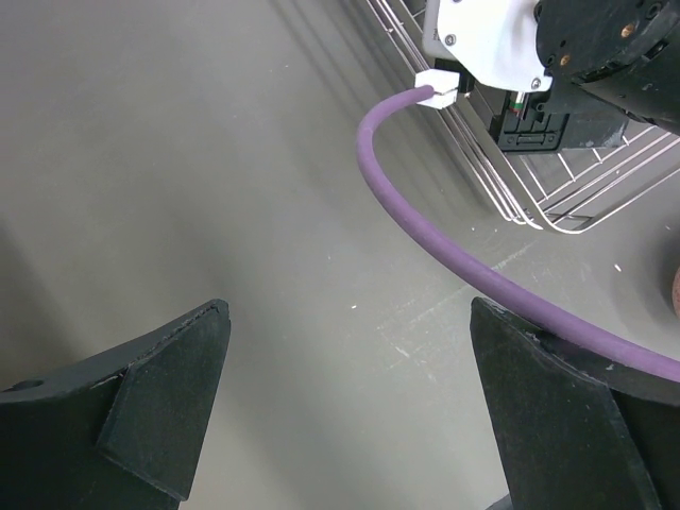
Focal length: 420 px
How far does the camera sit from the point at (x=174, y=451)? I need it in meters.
The camera is 0.104 m from the point at (x=174, y=451).
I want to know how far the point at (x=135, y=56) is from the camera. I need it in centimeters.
Estimated at 36.7 cm.
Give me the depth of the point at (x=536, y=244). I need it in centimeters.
That's 38.3 cm.
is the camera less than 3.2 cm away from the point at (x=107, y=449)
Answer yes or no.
No
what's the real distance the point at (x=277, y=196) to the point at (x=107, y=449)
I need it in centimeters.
My estimate is 31.1 cm.
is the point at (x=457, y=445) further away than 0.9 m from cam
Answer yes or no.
No
